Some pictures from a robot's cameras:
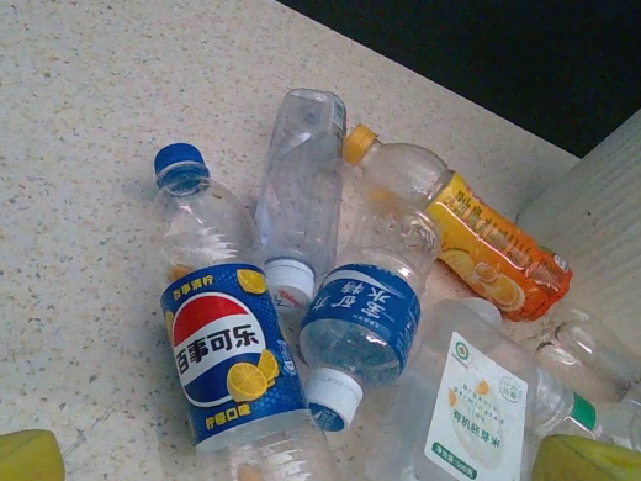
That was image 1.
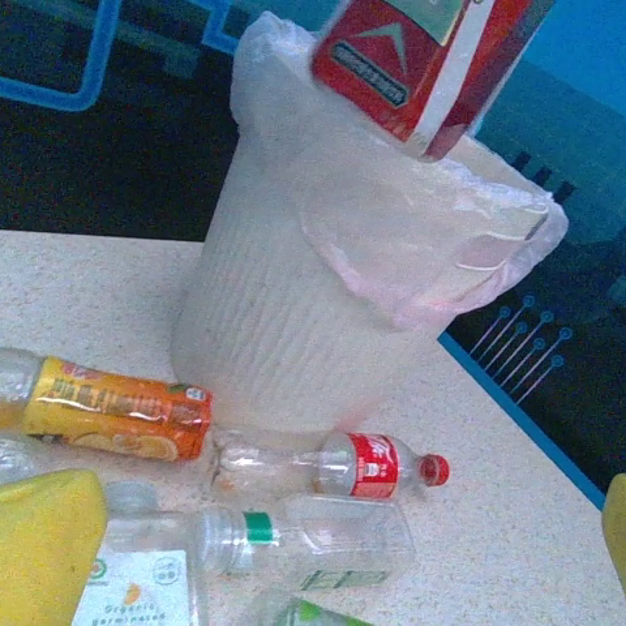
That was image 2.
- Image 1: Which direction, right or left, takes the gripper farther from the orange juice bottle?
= left
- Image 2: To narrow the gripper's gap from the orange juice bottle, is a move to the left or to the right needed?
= left
